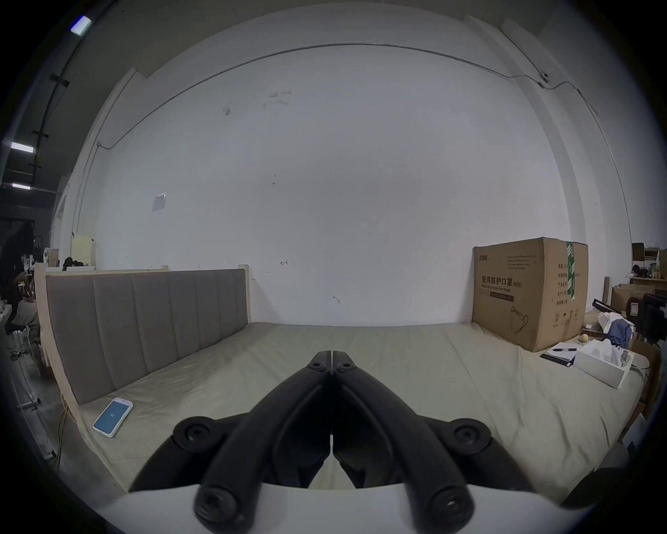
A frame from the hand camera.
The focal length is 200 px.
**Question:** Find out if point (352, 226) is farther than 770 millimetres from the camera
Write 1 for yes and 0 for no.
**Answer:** 1

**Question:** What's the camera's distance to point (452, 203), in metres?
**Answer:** 1.11 metres

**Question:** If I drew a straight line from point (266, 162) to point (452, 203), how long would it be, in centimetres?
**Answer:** 133 centimetres

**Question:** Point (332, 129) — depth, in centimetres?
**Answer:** 120 centimetres

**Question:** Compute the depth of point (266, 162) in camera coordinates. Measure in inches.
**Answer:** 49 inches

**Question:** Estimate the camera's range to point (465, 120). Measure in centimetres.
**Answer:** 106 centimetres

